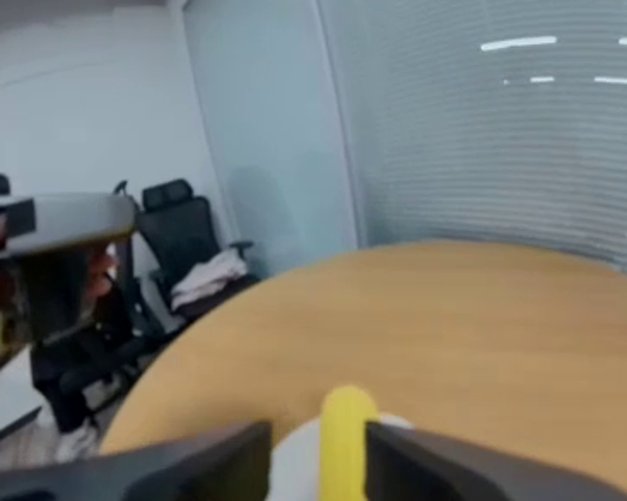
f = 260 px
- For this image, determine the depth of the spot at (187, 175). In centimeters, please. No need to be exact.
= 167
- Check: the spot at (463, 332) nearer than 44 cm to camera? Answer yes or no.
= Yes.
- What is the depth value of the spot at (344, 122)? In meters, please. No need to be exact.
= 0.93
